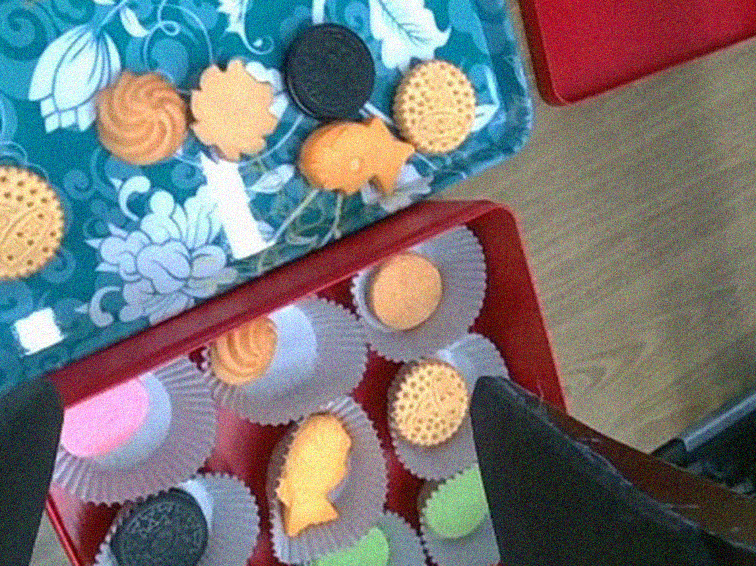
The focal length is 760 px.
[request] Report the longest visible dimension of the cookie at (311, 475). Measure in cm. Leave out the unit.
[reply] 6.4
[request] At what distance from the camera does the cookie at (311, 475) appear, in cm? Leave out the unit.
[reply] 38.4
